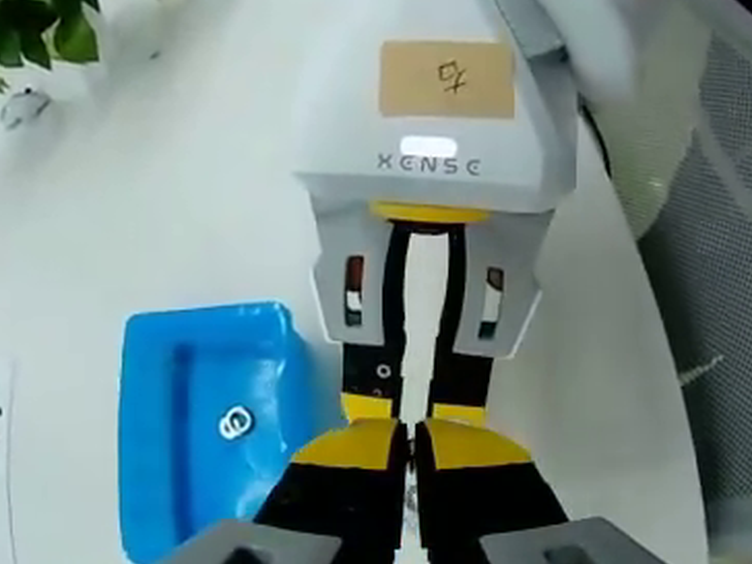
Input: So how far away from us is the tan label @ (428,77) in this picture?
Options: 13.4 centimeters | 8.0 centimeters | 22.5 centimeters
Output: 8.0 centimeters
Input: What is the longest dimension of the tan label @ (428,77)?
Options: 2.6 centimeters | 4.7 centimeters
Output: 2.6 centimeters
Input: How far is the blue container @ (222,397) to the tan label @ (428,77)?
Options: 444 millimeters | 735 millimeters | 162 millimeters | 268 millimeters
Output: 268 millimeters
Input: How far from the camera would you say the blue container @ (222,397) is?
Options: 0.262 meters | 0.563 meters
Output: 0.262 meters
